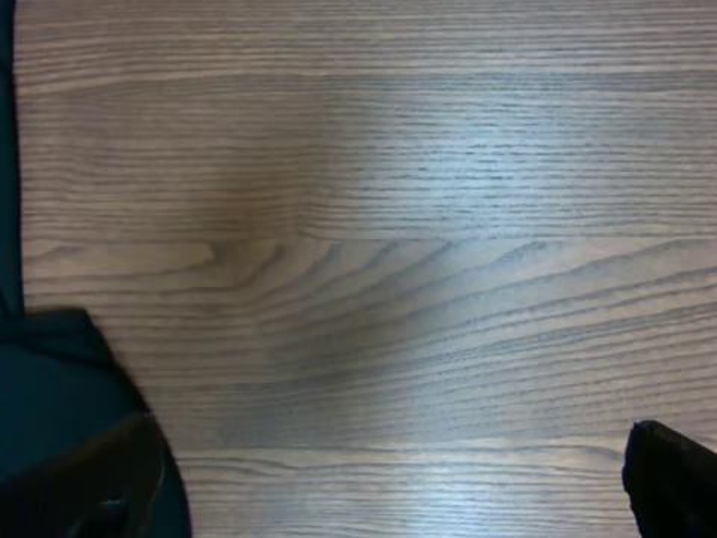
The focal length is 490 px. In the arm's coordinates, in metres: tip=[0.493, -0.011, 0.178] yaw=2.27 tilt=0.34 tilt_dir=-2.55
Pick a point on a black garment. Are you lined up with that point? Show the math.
Black garment: pixel (24, 387)
Going straight down, the gripper lands at: (382, 291)
Offset right in the image: about -0.197 m
Offset up in the image: about -0.054 m
Image right, in the arm's axes = (cos(yaw), sin(yaw)) = (cos(2.27), sin(2.27)) = (-0.644, 0.765)
Image up, in the arm's axes = (-sin(yaw), cos(yaw)) = (-0.765, -0.644)
Move = offset right * image right + offset up * image up = -0.197 * (-0.644, 0.765) + (-0.054) * (-0.765, -0.644) = (0.168, -0.116) m
Goal = tip + move = (0.493, -0.011) + (0.168, -0.116) = (0.661, -0.127) m
Distance to move = sqrt(0.168^2 + (-0.116)^2) = 0.204 m
Lined up (within 0.02 m)? 0.204 >= 0.02, so no
